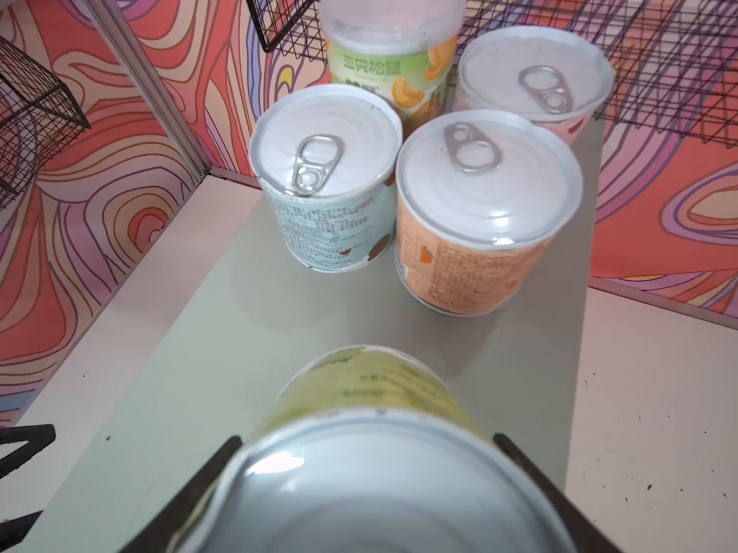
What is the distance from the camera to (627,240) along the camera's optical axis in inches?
19.90

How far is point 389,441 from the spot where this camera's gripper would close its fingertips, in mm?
39

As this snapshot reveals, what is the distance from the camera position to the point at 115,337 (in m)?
0.556

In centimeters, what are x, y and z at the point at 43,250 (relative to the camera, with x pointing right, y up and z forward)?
(-57.0, 4.2, 52.5)

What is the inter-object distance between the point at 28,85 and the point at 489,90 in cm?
62.9

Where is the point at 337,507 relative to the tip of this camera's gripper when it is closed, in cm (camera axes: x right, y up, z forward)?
(-0.2, 0.9, -3.6)

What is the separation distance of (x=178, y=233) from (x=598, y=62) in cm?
72.5

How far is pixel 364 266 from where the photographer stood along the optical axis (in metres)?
0.188

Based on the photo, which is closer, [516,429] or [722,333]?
[516,429]

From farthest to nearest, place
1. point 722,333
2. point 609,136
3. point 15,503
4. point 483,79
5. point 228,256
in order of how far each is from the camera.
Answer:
point 722,333 → point 15,503 → point 609,136 → point 228,256 → point 483,79

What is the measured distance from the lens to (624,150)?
0.406 metres

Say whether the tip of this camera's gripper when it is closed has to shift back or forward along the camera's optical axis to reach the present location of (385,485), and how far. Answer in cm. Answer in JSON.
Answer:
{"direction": "back", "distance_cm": 3.5}

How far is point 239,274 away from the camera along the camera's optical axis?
0.189 meters

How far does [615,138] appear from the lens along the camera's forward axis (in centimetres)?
40.0

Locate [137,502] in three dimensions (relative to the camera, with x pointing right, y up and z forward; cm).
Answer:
(-10.6, -9.6, 13.9)

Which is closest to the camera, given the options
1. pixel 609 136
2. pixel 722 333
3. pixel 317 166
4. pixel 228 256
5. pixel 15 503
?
pixel 317 166

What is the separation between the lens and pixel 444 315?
0.564ft

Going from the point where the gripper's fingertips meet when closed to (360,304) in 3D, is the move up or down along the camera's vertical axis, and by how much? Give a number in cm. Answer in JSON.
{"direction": "up", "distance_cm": 3.5}

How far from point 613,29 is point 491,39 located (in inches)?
10.03

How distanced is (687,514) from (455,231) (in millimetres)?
556

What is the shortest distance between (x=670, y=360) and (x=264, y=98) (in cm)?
78.2

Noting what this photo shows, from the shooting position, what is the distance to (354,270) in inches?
7.37

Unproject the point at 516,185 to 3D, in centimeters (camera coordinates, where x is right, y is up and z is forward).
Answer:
(6.2, 3.6, 13.2)

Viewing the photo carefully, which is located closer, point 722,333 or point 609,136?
point 609,136

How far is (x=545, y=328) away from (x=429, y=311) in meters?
0.061

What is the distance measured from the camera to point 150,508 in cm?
13.7

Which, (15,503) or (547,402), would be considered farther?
(15,503)
